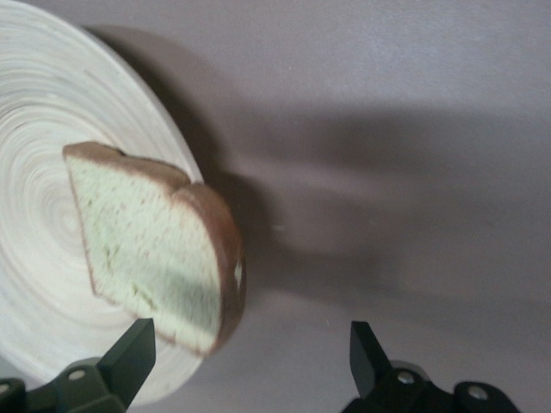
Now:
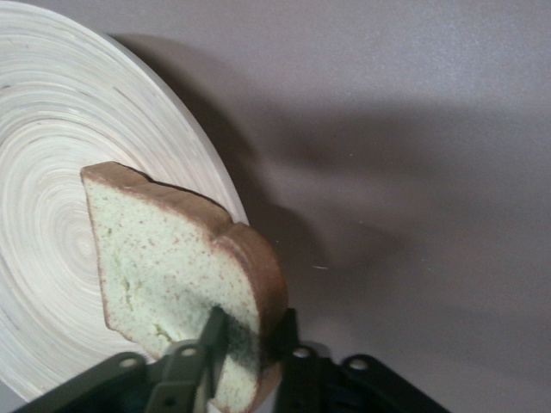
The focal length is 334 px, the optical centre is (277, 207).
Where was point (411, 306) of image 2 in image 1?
[358, 258]
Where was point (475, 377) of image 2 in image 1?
[418, 319]
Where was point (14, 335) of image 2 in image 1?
[10, 311]
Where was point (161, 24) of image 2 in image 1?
[126, 14]
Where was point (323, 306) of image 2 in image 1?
[283, 264]
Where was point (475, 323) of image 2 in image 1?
[413, 269]
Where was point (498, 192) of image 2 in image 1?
[422, 148]
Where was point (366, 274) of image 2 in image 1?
[317, 230]
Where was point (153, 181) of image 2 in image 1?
[126, 155]
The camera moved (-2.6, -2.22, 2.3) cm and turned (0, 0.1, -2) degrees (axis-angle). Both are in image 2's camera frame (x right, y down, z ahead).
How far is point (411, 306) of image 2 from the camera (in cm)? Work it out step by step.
Match in image 1: (358, 258)
Lens distortion: small
Without the rotation = (358, 258) rotated by (0, -0.1, 2) degrees = (356, 261)
Disparity in x = 356 - 411 = -55 px
Pixels from centre = 356 - 277 = 79 px
Depth = (focal length * move right - pixels from centre * move ahead) / disparity = (334 * (-2.6) - 79 * 2.3) / (-55) = (-868.4 - 181.7) / (-55) = -1050.1 / (-55) = 19.1 cm
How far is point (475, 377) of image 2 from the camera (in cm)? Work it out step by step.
Match in image 1: (418, 319)
Lens distortion: small
Without the rotation = (418, 319) rotated by (0, -0.1, 2) degrees = (413, 324)
Disparity in x = 413 - 475 = -62 px
Pixels from centre = 413 - 277 = 136 px
Depth = (focal length * move right - pixels from centre * move ahead) / disparity = (334 * (-2.6) - 136 * 2.3) / (-62) = (-868.4 - 312.8) / (-62) = -1181.2 / (-62) = 19.1 cm
